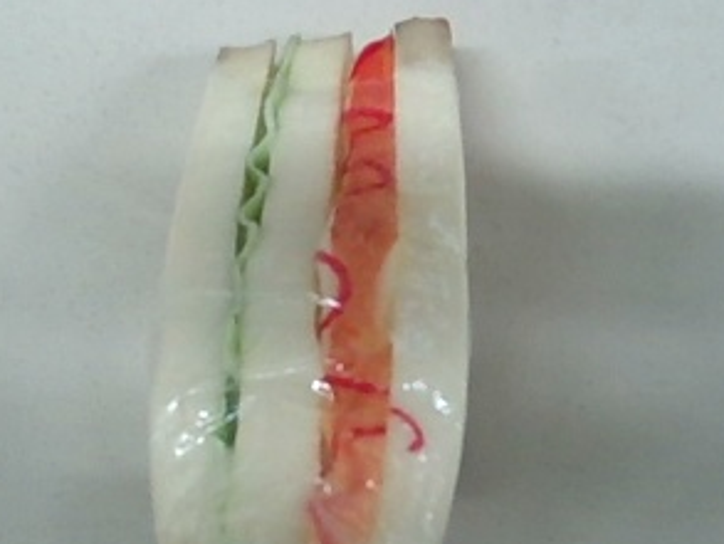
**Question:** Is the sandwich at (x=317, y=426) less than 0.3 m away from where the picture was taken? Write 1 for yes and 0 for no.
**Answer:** 1

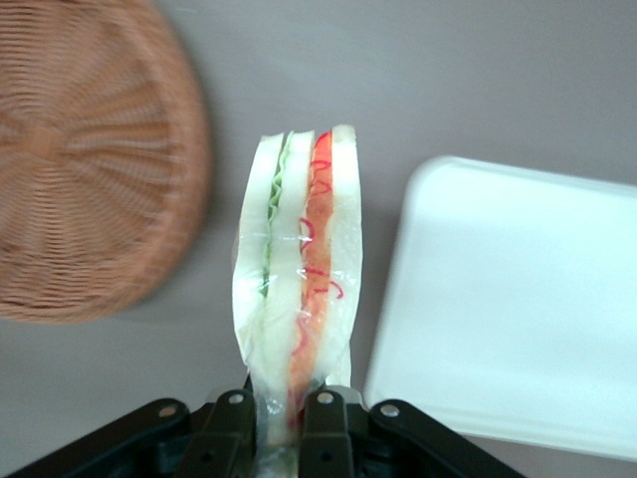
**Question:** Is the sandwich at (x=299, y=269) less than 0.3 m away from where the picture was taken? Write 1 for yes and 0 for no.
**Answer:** 1

